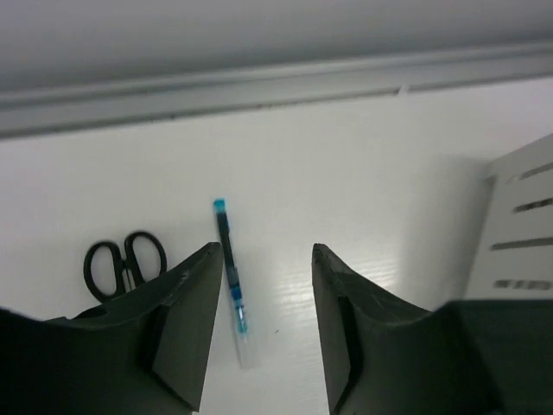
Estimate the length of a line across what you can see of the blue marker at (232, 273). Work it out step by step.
Actual span ≈ 13.7 cm
Edge pixels: (220, 199), (247, 366)
Span in the image = √((247 − 220)² + (366 − 199)²) = 169 px
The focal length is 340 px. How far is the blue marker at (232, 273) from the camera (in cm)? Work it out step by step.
Distance = focal length × actual span / span in the image = 340 × 13.7 / 169 = 27.6 cm
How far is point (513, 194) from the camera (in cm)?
27.0
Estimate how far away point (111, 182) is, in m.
0.284
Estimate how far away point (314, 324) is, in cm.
27.8
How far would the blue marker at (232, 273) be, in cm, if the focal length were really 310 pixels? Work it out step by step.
Distance = focal length × actual span / span in the image = 310 × 13.7 / 169 = 25.1 cm
